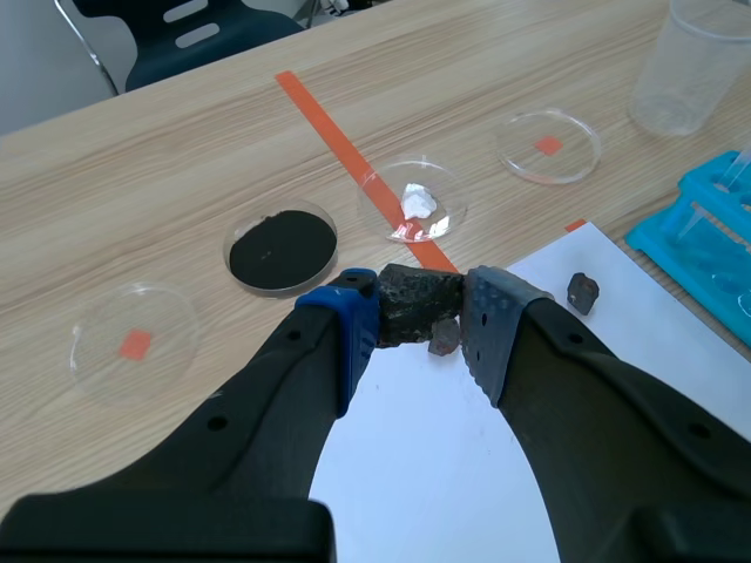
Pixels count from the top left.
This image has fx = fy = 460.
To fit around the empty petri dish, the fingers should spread 3.6 inches.
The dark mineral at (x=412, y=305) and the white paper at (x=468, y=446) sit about 6.8 inches from each other.
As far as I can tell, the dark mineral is 5.7 inches from the camera.
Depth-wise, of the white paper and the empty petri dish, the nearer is the white paper.
